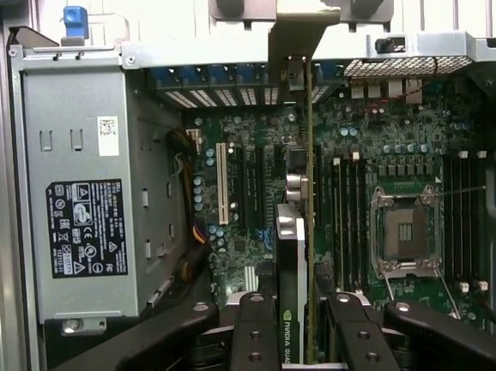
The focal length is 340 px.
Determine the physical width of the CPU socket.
7.8 cm
